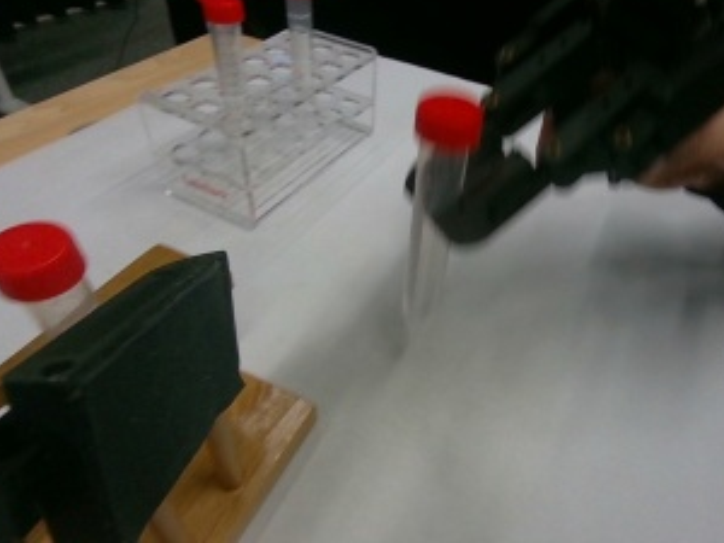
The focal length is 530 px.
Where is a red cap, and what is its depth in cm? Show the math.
Position in the image: (32, 261)
Opposite edges: (15, 227), (50, 296)
Apparent span = √((50 − 15)² + (296 − 227)²) = 77 px
True span ≈ 2.1 cm
Distance = focal length × true span ÷ apparent span = 530 × 2.1 ÷ 77 = 14.5 cm
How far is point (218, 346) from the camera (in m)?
0.079
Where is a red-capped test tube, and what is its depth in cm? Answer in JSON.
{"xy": [450, 114], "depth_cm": 16.1}
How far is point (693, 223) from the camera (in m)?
0.399
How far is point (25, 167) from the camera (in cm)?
36.8
